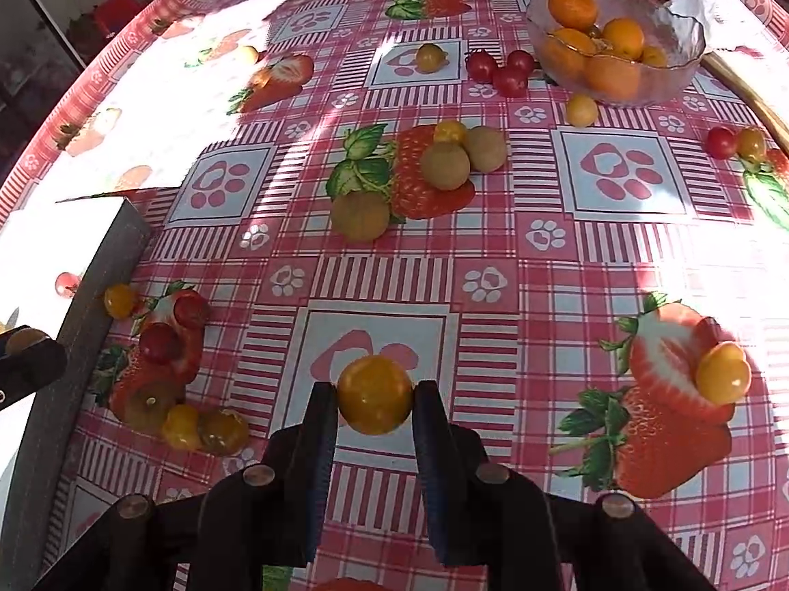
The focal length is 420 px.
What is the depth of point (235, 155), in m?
0.275
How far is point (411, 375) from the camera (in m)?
0.169
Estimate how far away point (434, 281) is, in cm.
18.8
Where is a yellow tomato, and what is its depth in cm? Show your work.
Position in the image: (375, 395)
Edges: (374, 355), (374, 435)
Apparent span = 435 - 355 = 80 px
Actual span ≈ 2.2 cm
Distance from the camera = focal length · actual span / apparent span = 420 · 2.2 / 80 = 11.6 cm
